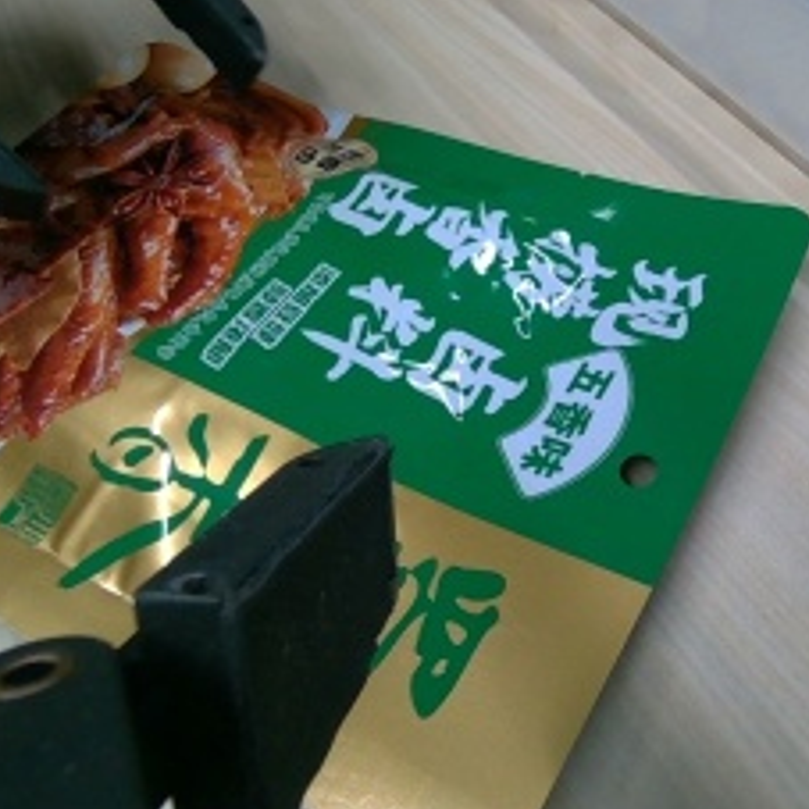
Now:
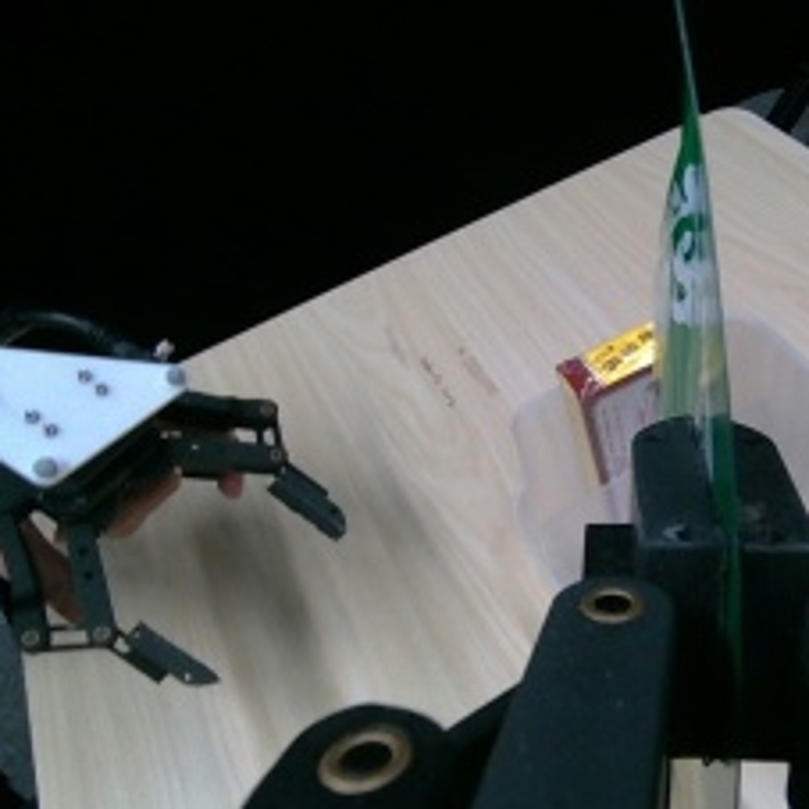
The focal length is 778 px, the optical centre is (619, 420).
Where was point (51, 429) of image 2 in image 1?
out of view
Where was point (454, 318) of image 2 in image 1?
out of view
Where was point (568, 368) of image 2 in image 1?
out of view
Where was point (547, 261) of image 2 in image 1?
out of view
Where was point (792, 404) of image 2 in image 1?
out of view
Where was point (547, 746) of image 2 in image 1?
on the gripper
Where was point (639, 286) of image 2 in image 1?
out of view
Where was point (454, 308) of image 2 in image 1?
out of view
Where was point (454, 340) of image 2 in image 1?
out of view
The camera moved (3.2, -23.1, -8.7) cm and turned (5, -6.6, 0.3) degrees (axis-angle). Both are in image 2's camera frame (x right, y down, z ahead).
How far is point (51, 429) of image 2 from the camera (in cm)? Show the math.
In image 1: out of view, so can't triangulate
Depth by eye ≈ 26.5 cm
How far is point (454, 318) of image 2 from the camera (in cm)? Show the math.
In image 1: out of view, so can't triangulate
Depth by eye ≈ 53.1 cm
